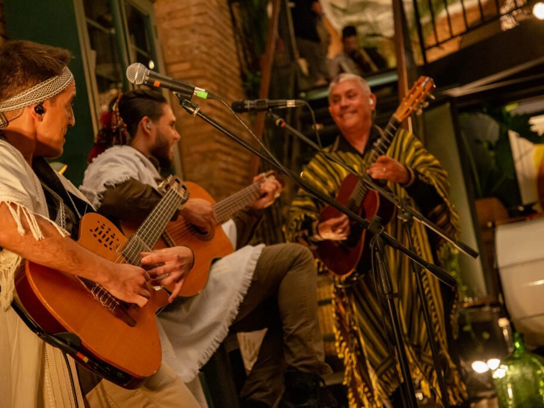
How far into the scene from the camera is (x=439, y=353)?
3.36m

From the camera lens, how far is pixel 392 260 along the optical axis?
350 centimetres

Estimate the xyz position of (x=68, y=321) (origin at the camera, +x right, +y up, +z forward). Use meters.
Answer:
(-0.53, -0.31, 1.71)

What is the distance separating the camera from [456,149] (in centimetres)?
580

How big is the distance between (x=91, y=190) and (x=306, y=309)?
3.43ft

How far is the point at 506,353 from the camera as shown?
4.80m

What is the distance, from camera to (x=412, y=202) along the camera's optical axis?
3457 mm

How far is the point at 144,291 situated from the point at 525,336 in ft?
11.6

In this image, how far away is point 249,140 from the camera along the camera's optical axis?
6279 millimetres

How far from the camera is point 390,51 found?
9393mm

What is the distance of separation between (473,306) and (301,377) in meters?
3.01

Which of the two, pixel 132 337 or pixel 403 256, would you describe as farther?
pixel 403 256

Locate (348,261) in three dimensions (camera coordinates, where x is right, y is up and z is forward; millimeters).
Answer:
(377, -283, 3272)

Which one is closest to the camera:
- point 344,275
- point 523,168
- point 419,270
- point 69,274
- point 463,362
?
point 69,274

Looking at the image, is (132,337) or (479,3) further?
(479,3)

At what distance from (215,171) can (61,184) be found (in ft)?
10.2

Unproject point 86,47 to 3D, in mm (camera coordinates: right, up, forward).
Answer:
(-1045, 883, 3719)

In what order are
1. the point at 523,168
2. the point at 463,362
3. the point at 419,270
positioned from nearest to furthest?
the point at 419,270
the point at 463,362
the point at 523,168

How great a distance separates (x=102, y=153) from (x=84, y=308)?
1.39 meters

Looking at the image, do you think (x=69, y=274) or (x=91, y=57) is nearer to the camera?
(x=69, y=274)

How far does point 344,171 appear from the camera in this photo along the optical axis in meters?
3.59

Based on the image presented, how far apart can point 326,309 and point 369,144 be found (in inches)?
58.5

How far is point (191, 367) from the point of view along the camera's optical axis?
8.80ft
